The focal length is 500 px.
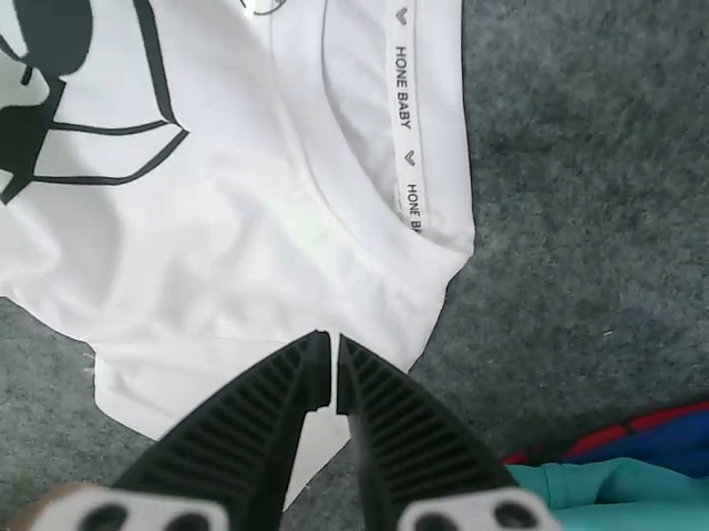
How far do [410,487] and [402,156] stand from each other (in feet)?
0.453

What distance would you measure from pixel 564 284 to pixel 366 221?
0.090m

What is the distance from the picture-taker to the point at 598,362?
0.760ft

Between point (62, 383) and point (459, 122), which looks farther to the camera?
point (62, 383)

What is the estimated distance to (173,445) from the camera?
3.46 inches

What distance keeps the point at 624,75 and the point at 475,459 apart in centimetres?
16.1

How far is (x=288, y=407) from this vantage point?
0.336 feet

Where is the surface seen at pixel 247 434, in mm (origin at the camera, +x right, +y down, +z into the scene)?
(-22, 31, 93)

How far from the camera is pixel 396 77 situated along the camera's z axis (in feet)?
0.607

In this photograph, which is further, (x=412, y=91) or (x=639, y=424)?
(x=639, y=424)

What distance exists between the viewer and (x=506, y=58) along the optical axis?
0.599 feet

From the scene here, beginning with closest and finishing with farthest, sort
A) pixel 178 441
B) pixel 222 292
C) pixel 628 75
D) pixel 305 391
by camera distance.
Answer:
pixel 178 441, pixel 305 391, pixel 628 75, pixel 222 292

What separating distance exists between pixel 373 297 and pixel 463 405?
73 millimetres

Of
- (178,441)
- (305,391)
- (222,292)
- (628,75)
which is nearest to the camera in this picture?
(178,441)

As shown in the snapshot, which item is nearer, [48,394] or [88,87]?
[88,87]

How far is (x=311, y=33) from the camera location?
179mm

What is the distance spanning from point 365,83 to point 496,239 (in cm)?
8.2

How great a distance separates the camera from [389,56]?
18.2 centimetres

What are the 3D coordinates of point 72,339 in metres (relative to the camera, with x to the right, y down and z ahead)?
(-0.132, 0.033, 0.225)

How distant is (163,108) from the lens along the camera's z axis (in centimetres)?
18.8

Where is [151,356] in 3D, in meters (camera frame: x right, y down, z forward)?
(-0.098, 0.042, 0.229)

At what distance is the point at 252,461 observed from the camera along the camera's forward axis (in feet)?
0.285

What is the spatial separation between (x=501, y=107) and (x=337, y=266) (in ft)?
0.296
